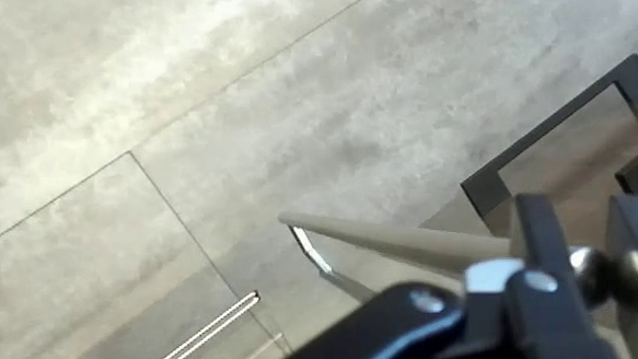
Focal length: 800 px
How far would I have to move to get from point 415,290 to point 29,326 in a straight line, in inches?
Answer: They're about 32.6 in apart.
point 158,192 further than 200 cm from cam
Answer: no
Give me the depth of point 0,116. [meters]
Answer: The camera is 0.878 m from point 0,116.
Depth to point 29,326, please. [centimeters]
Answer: Around 87.8 cm.
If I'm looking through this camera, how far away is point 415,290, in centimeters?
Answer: I'd estimate 12.2 cm.
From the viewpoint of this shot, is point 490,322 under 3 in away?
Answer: no
